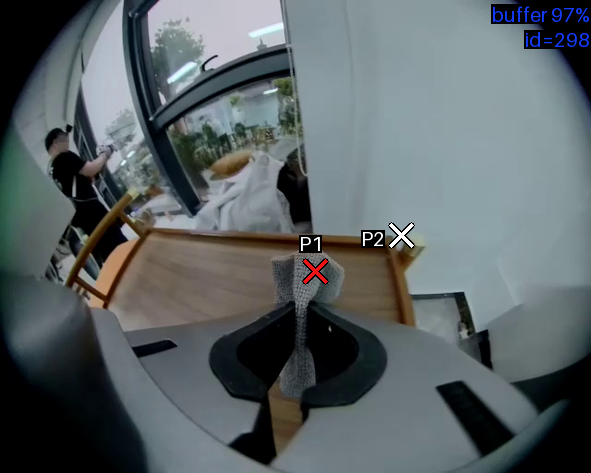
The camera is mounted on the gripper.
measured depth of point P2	37.8 centimetres
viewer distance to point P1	8.7 centimetres
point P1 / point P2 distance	41.8 centimetres
